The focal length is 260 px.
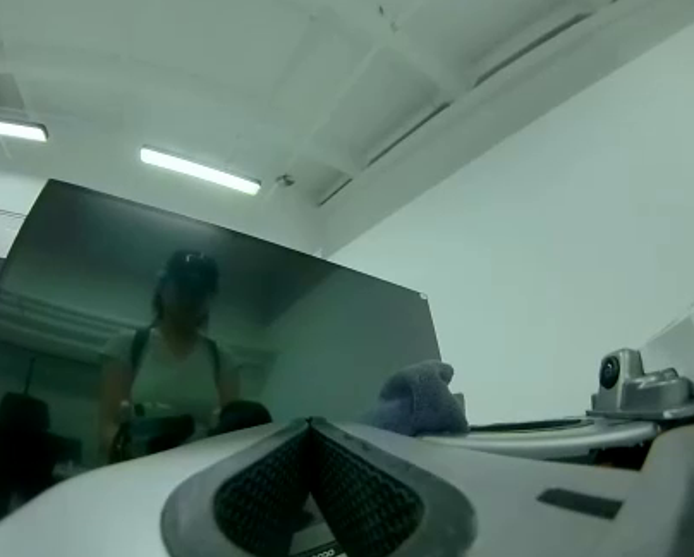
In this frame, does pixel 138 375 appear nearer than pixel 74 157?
Yes

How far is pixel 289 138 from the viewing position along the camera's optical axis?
2.602 m

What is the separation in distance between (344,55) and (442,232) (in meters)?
1.781

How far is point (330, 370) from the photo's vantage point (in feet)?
0.997

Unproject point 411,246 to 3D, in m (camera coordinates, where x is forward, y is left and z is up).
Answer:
(2.165, -0.538, 0.265)

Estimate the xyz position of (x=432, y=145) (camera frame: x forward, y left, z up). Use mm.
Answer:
(2508, -895, 1356)

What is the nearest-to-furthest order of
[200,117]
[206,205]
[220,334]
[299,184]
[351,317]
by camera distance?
[220,334], [351,317], [200,117], [206,205], [299,184]

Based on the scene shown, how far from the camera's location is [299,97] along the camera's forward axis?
2.331m

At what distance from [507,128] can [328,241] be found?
8.069 ft

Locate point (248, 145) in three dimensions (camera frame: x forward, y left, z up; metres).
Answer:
(2.808, 1.149, 1.640)

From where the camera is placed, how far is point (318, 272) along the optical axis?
1.144 feet

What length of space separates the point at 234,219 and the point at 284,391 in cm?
317.0

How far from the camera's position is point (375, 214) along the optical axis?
2.965 metres

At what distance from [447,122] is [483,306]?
187.3 cm

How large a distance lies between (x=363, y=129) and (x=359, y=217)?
3.386ft

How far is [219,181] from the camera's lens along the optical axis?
2.218m

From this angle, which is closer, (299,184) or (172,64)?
(172,64)

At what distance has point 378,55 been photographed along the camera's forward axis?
1.951 meters

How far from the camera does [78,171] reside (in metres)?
1.870

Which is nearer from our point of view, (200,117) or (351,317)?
(351,317)

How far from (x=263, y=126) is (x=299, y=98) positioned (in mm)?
468

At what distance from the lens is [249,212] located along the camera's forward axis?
10.395 ft

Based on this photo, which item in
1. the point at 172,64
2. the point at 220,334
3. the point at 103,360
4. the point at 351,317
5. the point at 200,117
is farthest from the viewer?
the point at 200,117
